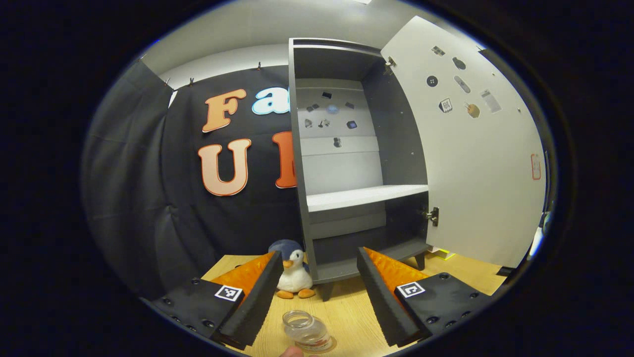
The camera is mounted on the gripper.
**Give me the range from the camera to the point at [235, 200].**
Maybe 26.4 inches.

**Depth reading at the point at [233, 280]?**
It's 3.1 inches away.

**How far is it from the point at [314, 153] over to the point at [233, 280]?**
~19.3 inches

